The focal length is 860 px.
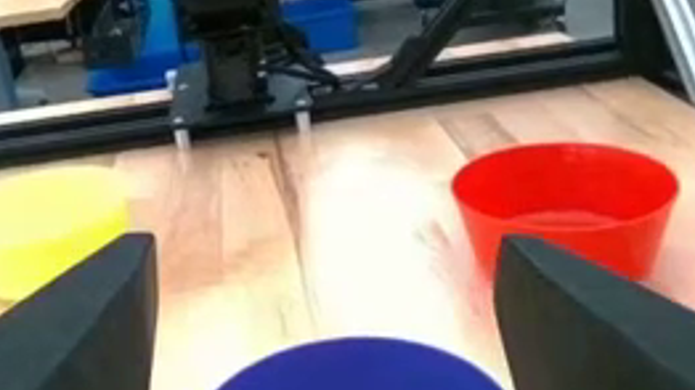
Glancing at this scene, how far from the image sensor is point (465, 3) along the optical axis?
75.2 centimetres

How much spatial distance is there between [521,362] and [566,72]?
0.732m

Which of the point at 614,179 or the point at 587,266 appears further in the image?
the point at 614,179

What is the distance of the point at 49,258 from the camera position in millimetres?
499

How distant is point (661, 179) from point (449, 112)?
11.50 inches

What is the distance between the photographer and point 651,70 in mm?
797

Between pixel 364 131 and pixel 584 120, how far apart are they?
0.178 metres

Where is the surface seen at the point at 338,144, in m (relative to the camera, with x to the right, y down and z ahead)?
(-0.010, -0.043, 0.715)

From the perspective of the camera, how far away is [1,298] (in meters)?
0.513

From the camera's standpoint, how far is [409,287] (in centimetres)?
49.4

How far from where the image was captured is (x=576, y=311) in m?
0.088

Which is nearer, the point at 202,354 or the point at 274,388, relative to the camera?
the point at 274,388

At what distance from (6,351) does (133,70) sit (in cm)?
248.1

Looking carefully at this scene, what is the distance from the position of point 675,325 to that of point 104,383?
5.3cm

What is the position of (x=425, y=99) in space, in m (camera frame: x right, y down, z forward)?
(0.068, -0.087, 0.782)

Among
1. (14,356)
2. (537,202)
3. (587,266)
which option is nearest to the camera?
(14,356)

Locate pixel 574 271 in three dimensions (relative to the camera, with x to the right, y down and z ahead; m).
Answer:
(0.024, 0.008, 0.095)

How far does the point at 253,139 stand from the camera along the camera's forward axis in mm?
740

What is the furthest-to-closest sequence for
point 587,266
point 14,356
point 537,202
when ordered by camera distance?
point 537,202 > point 587,266 > point 14,356

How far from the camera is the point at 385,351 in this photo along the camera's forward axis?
35.8 centimetres

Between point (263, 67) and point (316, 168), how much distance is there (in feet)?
0.501

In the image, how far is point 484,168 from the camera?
1.731ft

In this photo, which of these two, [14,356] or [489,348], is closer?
[14,356]
